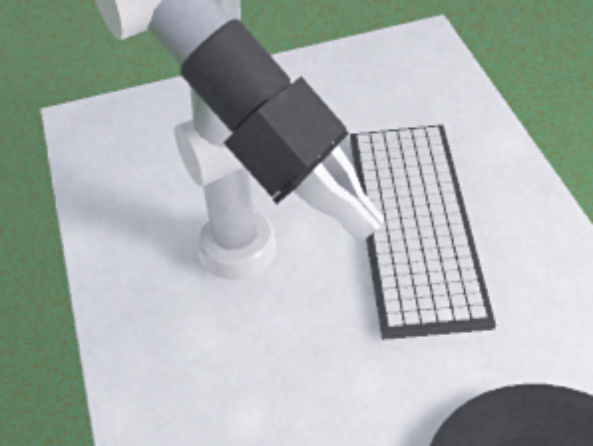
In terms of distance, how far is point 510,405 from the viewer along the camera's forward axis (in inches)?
41.35

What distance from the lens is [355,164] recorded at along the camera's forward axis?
4.402ft

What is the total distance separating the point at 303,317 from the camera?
3.856ft

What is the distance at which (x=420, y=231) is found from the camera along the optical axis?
123.8 centimetres

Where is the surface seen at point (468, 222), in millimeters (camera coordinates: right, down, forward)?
(215, -1, 1249)

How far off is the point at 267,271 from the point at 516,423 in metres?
0.36

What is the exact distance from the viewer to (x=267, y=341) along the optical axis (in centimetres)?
115.4

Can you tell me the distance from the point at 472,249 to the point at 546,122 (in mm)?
1426

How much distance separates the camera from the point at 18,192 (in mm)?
2509

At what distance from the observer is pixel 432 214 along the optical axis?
125.8cm

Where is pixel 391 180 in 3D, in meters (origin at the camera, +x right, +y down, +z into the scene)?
(0.124, -0.056, 1.308)

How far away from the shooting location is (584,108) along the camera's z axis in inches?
101.39

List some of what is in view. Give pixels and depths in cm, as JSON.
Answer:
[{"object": "keyboard", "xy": [420, 235], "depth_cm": 123.5}]
